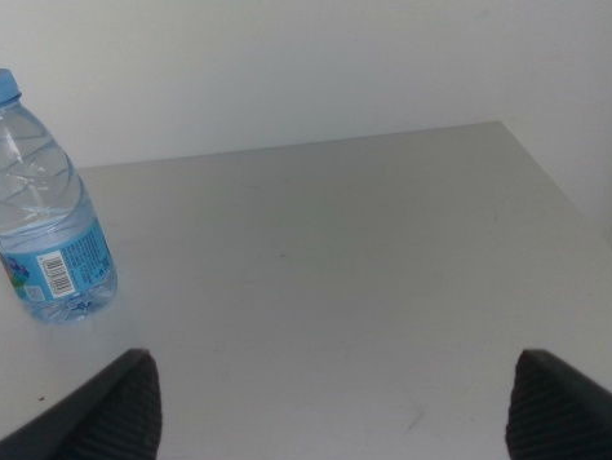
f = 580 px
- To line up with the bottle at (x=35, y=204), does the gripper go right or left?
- Left
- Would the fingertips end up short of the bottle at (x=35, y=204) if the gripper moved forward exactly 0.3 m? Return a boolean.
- False
